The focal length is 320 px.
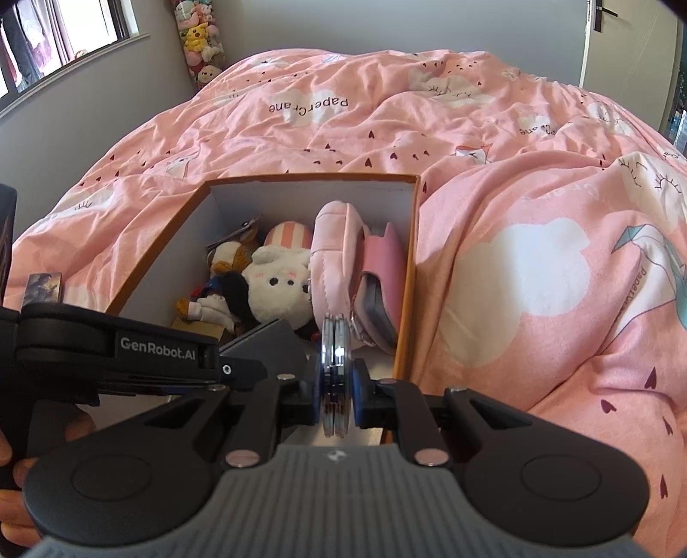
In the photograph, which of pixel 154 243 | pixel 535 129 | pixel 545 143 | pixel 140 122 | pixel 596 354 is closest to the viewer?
pixel 596 354

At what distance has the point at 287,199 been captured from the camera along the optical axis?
30.8 cm

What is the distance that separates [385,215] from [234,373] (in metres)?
0.20

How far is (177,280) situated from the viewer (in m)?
0.28

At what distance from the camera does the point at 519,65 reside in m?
1.37

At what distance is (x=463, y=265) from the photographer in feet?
0.85

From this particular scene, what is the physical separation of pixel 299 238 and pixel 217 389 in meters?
0.24

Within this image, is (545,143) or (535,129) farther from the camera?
(535,129)

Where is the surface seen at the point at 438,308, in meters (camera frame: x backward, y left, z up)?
(-0.254, -0.082, -0.015)

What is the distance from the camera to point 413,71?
0.62m

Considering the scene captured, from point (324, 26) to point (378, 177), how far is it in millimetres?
2008

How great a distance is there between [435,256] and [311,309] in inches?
4.89

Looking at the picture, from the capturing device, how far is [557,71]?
1.28 m

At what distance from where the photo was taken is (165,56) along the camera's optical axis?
1465 mm

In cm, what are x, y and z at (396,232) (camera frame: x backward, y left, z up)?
(-29.5, -5.5, 5.3)

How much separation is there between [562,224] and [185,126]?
2.636ft

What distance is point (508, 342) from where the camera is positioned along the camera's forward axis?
0.611 feet

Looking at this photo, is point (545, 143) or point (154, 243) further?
point (545, 143)

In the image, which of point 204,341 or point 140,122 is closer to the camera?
point 204,341

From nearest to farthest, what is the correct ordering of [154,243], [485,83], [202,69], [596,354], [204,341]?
[204,341] < [596,354] < [154,243] < [485,83] < [202,69]

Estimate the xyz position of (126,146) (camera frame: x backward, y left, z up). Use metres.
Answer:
(-0.604, 0.516, 0.348)

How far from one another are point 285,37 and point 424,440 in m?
2.34

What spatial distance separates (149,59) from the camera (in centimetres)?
135.2
